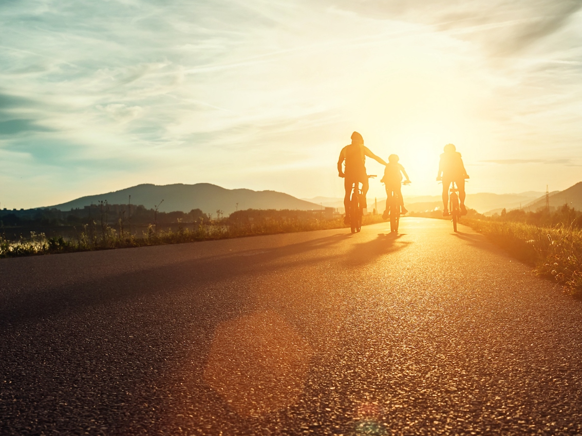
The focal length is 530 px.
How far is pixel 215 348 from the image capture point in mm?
4204

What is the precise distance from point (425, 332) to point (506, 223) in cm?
1525

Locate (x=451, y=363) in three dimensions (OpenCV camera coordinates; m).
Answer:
(1.09, 0.99, 3.56)

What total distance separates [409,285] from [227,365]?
3814mm

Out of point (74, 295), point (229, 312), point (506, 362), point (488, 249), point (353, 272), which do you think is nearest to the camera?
point (506, 362)

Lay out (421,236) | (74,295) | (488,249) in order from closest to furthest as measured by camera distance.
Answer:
(74,295)
(488,249)
(421,236)

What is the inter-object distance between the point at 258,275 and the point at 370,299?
102 inches

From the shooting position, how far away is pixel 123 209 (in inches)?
736

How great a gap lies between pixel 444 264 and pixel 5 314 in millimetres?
6324

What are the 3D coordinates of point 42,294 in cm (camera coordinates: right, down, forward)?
(-325, 100, 728)

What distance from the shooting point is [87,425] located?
2.77m

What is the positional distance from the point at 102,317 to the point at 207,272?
3.31 m

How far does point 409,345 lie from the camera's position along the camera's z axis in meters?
4.05

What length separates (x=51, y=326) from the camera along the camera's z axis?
5.26 metres

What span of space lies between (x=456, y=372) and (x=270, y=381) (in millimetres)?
1183

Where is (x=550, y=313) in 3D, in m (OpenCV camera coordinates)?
(2.54, 0.94, 5.07)

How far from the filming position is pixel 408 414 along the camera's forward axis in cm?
271

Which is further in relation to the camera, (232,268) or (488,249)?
(488,249)

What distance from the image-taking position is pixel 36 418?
9.50 feet

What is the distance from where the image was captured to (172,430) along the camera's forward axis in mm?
2651

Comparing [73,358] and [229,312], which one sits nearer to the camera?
[73,358]

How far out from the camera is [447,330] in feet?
14.7

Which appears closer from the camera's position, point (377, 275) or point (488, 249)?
point (377, 275)
